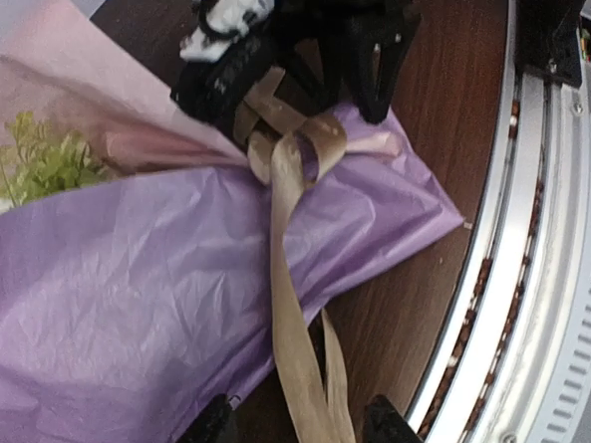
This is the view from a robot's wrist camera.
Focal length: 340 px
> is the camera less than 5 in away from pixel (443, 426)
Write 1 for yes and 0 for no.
0
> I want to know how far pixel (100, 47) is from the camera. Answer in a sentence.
The distance from the camera to pixel (100, 47) comes out to 6.2 in.
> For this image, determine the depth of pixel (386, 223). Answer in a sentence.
The photo places pixel (386, 223) at a depth of 7.8 in.
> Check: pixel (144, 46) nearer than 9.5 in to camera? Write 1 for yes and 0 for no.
0
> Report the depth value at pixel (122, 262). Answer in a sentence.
The camera sees pixel (122, 262) at a depth of 6.1 in.
